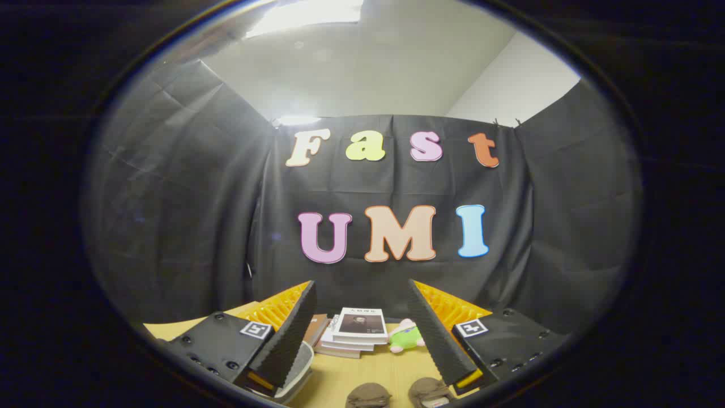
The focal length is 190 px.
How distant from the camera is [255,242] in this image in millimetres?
961

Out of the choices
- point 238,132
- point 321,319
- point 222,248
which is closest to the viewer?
point 321,319

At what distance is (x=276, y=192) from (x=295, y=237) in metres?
0.357

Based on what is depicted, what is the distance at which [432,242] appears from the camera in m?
0.886

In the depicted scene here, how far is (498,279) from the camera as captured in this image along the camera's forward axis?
738 mm

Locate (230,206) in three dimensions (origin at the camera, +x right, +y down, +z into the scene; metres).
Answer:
(-0.779, -0.031, 0.861)

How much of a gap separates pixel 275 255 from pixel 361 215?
572 millimetres

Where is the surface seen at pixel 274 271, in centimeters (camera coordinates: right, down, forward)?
(-54.0, 40.1, 94.1)

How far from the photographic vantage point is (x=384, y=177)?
1.015m

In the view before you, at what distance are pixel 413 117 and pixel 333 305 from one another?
1.442 metres

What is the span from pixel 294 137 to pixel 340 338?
137.2 centimetres

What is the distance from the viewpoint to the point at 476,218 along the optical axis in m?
0.867

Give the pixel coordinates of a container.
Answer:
[298, 374]

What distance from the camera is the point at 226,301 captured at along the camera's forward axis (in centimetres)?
67.3

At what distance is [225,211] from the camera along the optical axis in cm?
81.6

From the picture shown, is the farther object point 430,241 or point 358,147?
point 358,147

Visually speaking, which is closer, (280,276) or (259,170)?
(280,276)

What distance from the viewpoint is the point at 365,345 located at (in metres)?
0.414
